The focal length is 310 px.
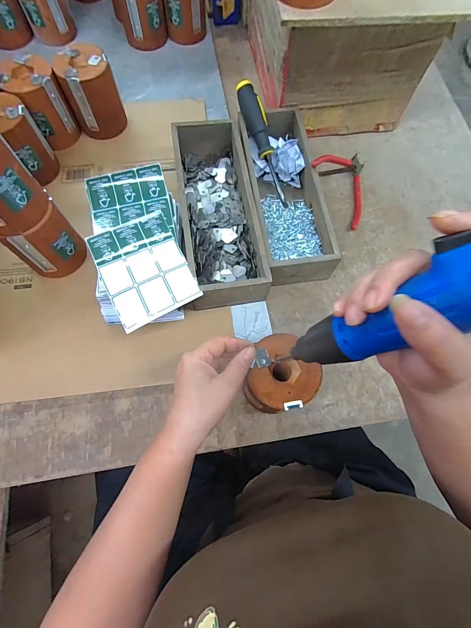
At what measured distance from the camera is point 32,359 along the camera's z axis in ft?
1.36

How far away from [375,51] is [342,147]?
0.448 ft

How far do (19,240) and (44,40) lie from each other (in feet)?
1.73

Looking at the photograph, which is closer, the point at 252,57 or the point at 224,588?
the point at 224,588

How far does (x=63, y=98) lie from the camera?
0.48 m

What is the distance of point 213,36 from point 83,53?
1.061ft

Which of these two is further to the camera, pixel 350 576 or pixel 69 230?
pixel 69 230

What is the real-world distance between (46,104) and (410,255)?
55.8 centimetres

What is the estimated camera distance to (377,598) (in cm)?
17.0

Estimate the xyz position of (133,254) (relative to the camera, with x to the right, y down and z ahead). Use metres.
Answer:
(-0.128, -0.075, 0.392)

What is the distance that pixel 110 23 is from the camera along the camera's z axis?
2.119 feet

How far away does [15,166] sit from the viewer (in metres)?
0.31

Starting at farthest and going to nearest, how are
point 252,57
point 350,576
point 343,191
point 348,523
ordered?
point 252,57 → point 343,191 → point 348,523 → point 350,576

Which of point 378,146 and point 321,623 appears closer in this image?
point 321,623

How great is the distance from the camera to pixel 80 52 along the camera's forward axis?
46.5 cm

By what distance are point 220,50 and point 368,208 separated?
18.03 inches

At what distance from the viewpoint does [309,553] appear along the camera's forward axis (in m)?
0.20

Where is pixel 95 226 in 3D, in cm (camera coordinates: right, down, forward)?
(-18.5, -11.5, 41.1)

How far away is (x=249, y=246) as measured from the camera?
0.44 meters

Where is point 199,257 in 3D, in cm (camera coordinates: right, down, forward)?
(-4.8, -7.6, 41.9)

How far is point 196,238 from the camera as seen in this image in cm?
43.6

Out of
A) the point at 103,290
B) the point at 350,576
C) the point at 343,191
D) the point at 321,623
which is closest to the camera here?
the point at 321,623

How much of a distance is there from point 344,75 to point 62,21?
0.55m
